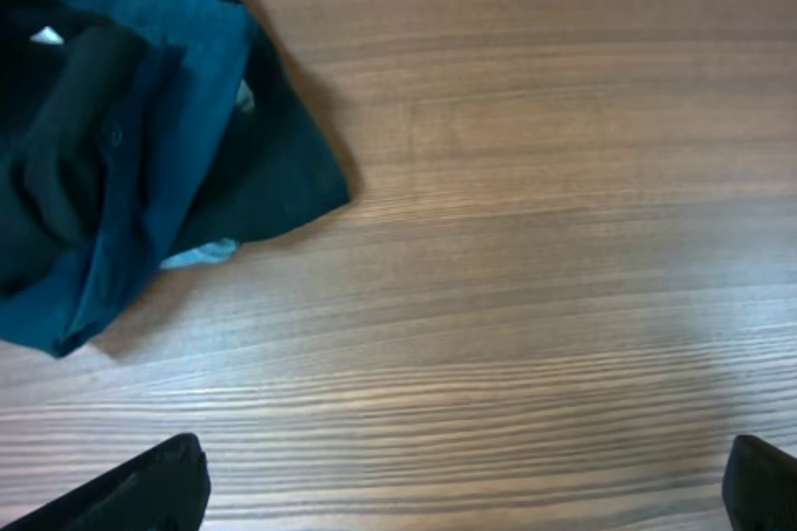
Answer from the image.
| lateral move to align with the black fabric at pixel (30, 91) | Left by 233 millimeters. |
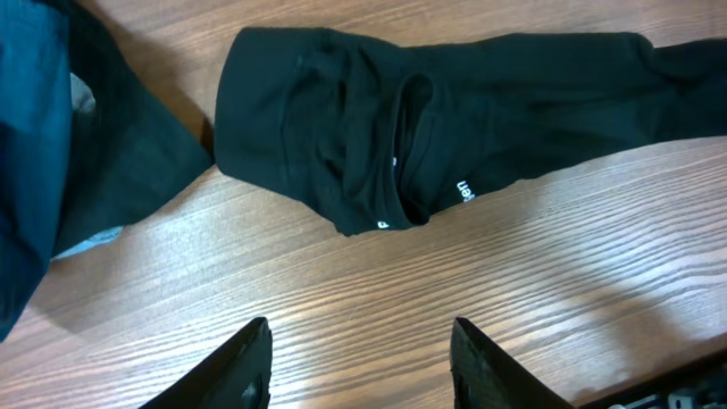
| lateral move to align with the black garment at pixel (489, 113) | Right by 117 millimeters. |
